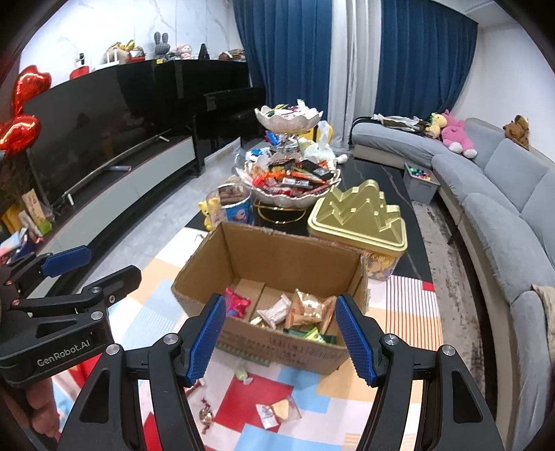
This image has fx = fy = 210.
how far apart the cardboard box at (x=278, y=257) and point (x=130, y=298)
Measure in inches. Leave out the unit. 14.0
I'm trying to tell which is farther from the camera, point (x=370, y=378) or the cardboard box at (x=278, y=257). cardboard box at (x=278, y=257)
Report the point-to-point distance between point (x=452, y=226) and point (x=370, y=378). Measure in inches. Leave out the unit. 67.2
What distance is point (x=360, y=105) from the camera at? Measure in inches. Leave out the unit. 79.9
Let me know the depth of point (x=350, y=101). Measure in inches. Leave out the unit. 78.5
